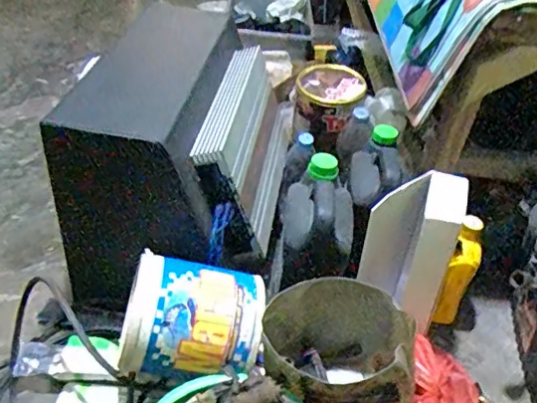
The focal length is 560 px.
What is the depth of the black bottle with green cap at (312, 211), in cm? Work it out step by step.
Opposite edges: (317, 152), (316, 277)
Real size ≈ 20.7 cm
Size in the image = √((317 - 316)² + (277 - 152)²) = 125 px
Depth = focal length × real size / size in the image = 560 × 20.7 / 125 = 92.7 cm
